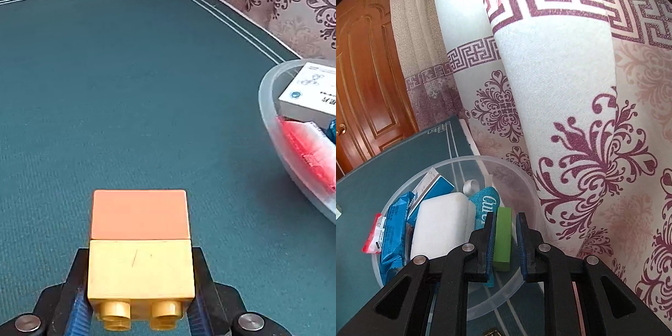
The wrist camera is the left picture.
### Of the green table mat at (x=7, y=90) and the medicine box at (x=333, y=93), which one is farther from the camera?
It's the green table mat.

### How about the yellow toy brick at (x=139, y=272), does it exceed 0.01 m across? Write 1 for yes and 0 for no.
1

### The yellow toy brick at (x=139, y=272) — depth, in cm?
Close to 9.6 cm.

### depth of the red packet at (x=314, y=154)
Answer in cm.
19.3 cm from the camera.

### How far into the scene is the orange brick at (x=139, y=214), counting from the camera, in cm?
That's 10.9 cm.

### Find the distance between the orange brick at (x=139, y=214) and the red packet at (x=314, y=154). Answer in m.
Around 0.139 m, point to point.

